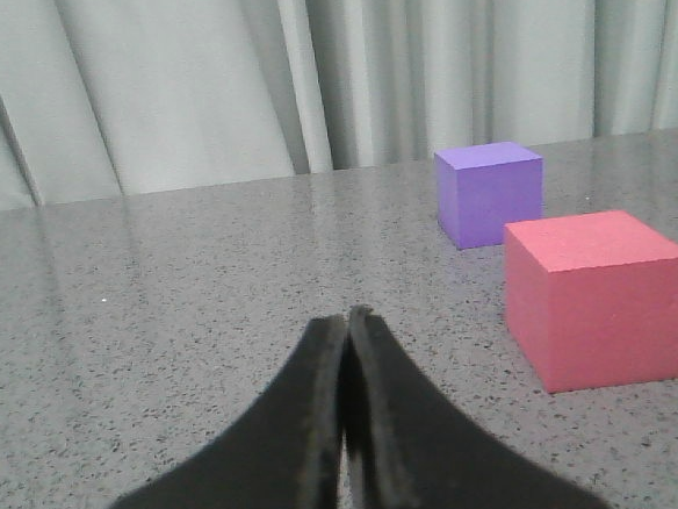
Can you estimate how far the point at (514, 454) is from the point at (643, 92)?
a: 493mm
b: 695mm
b
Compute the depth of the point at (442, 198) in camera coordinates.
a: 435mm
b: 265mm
a
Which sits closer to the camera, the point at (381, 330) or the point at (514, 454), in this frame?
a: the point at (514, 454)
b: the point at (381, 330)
a
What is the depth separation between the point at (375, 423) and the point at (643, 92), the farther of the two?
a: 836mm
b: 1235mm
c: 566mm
c
